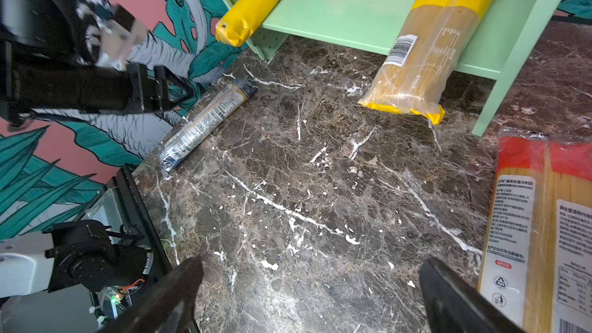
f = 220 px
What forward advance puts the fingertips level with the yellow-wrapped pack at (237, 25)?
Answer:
About 0.393 m
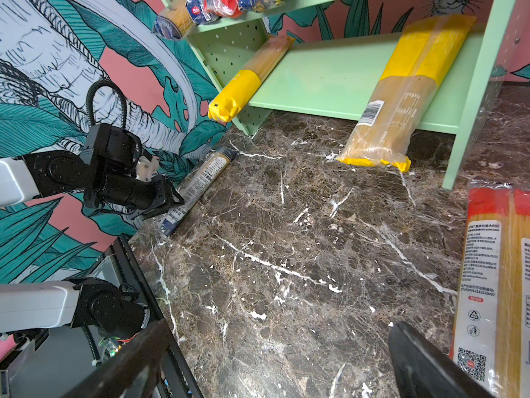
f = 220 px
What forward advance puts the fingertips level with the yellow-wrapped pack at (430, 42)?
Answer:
About 0.303 m
